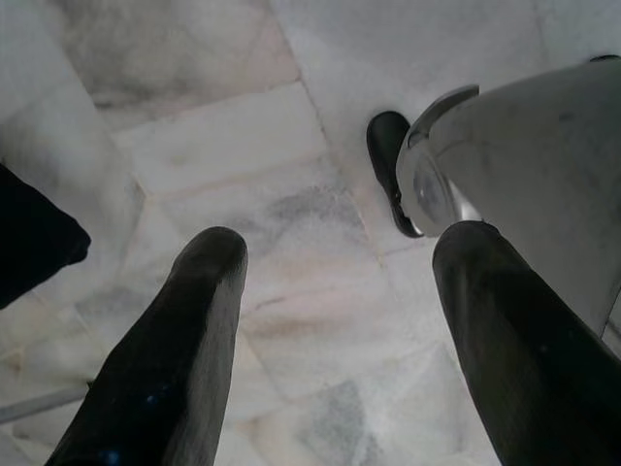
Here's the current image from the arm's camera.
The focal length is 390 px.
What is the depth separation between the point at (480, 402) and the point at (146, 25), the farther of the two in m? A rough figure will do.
0.45
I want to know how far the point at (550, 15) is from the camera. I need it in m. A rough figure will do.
0.50
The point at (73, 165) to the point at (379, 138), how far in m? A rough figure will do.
0.48
